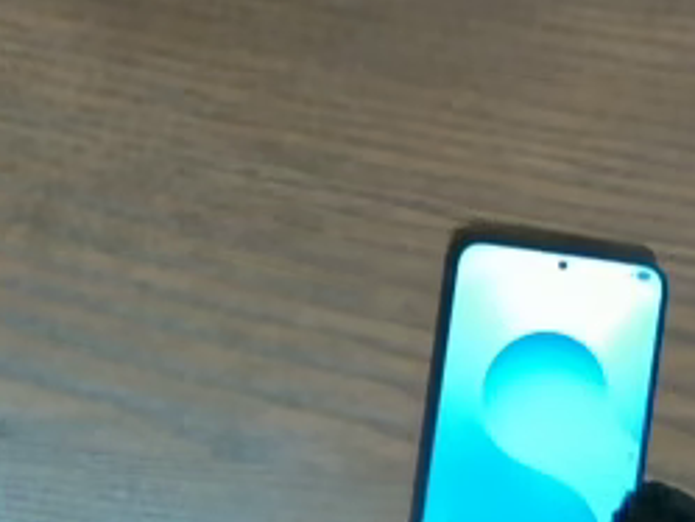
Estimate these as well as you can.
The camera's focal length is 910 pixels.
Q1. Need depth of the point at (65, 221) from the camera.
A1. Roughly 0.288m.

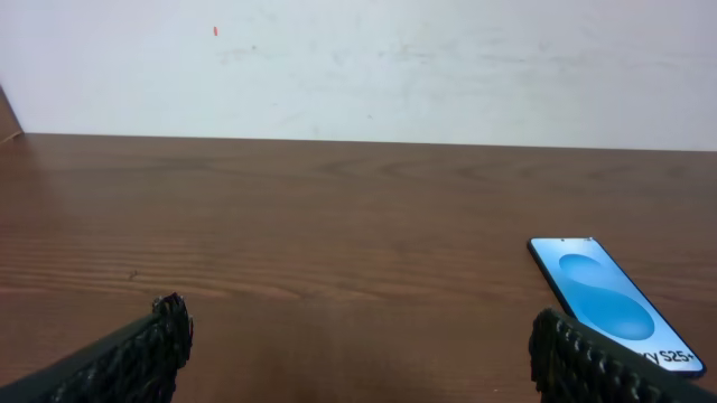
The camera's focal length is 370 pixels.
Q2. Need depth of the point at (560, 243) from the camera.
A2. Roughly 0.382m.

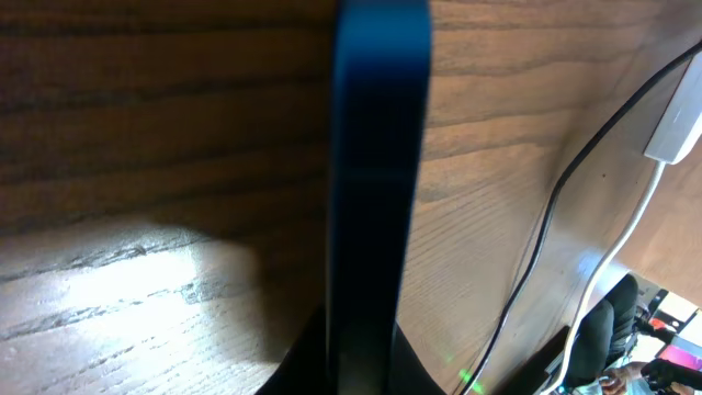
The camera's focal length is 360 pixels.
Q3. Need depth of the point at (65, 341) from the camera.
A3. Roughly 0.083m.

